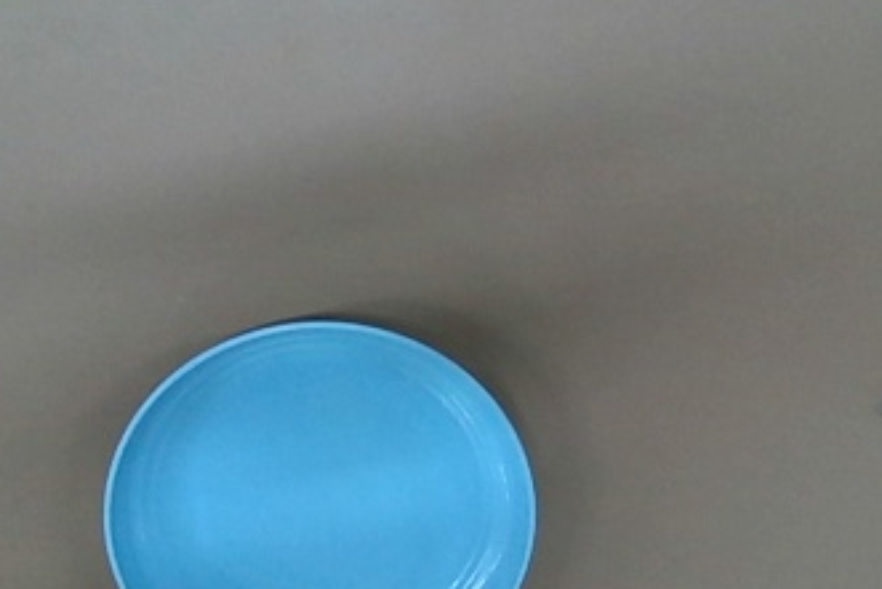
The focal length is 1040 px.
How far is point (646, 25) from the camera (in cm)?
44.2
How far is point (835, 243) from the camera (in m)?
0.475
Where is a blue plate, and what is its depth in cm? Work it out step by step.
Location: (321, 510)
Edges: (107, 514), (534, 514)
Size in the image = 534 − 107 = 427 px
Physical size ≈ 19.5 cm
Depth = focal length × physical size ÷ size in the image = 1040 × 19.5 ÷ 427 = 47.5 cm
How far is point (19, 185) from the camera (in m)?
0.448
